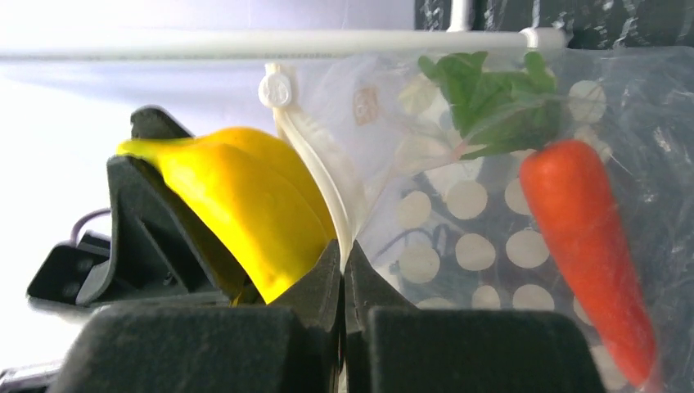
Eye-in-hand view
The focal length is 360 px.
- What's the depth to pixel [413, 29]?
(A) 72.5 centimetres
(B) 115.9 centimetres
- (A) 72.5 centimetres
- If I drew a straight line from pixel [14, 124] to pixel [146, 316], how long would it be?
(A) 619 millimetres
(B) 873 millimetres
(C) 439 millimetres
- (B) 873 millimetres
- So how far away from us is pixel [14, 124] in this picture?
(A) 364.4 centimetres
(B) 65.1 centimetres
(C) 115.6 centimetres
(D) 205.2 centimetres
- (B) 65.1 centimetres
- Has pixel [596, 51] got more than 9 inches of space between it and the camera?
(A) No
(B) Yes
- (B) Yes
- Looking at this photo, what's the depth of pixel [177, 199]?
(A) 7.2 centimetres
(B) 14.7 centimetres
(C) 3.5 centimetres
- (B) 14.7 centimetres
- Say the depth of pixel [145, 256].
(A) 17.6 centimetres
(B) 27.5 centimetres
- (A) 17.6 centimetres
